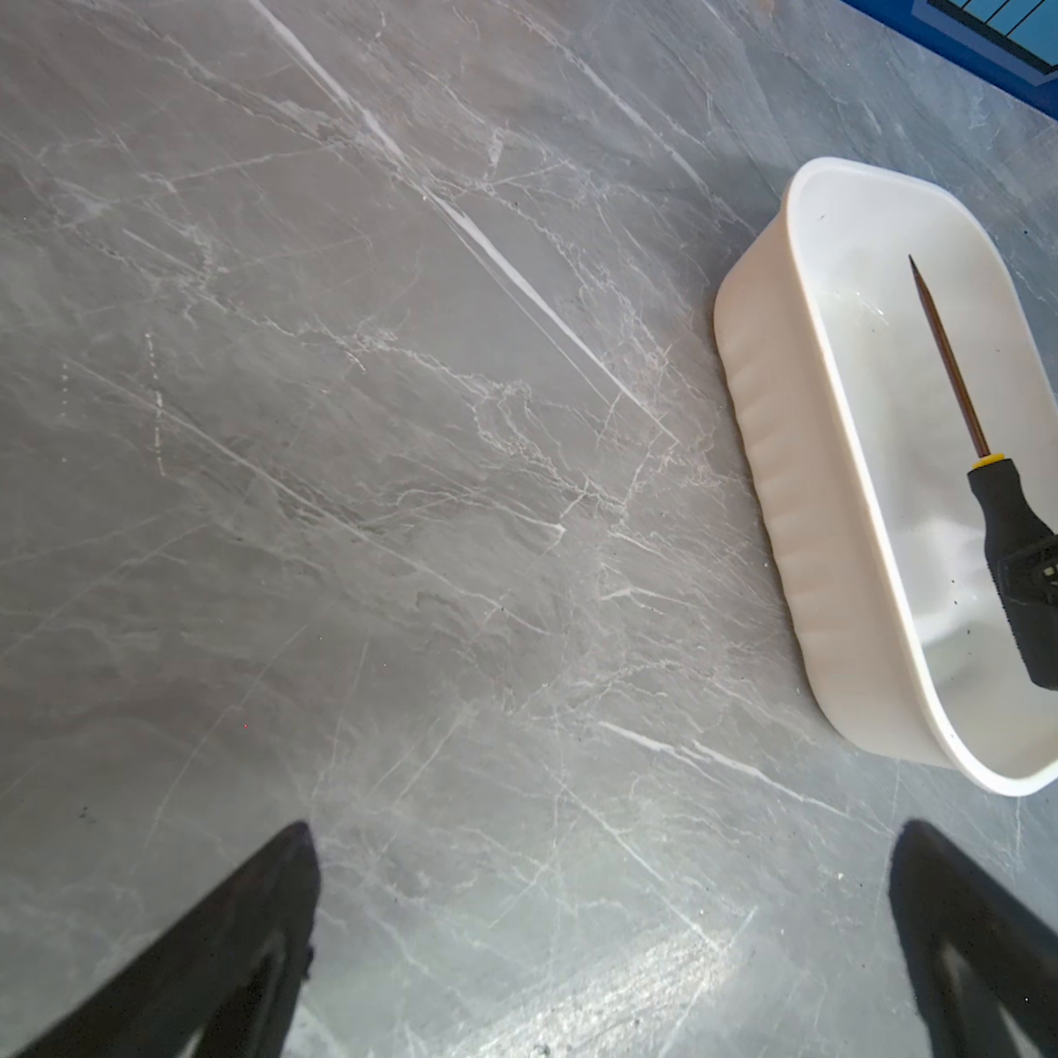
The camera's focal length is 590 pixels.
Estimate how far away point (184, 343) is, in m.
0.173
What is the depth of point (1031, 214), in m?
0.515
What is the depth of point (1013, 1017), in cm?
7.1
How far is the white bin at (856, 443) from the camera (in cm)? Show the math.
Real size ≈ 23.6 cm
Edge pixels: (821, 159), (1010, 794)
Size in the image = √((1010 - 821)² + (794 - 159)²) = 663 px
Distance = focal length × real size / size in the image = 590 × 23.6 / 663 = 21.0 cm
